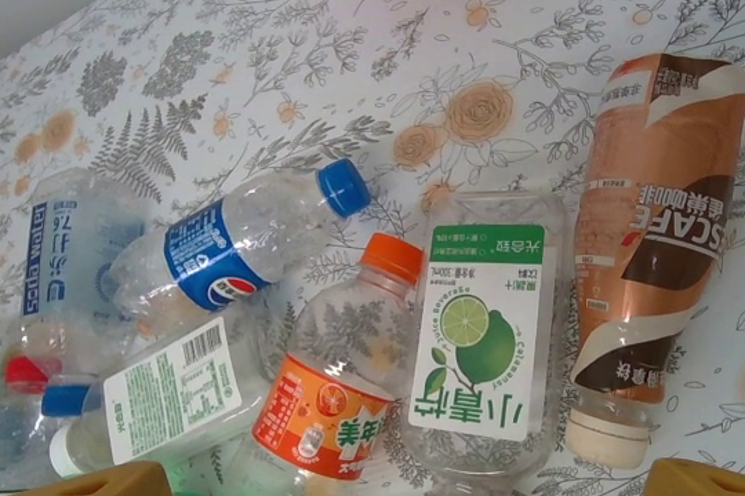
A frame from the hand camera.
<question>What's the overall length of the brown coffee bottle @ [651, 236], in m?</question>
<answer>about 0.162 m</answer>
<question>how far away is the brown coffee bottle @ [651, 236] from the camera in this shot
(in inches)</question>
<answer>about 8.0 in</answer>
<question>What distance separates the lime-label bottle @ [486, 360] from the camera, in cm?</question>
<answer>about 23.2 cm</answer>
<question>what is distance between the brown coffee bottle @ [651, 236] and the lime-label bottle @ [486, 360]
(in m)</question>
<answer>about 0.082 m</answer>
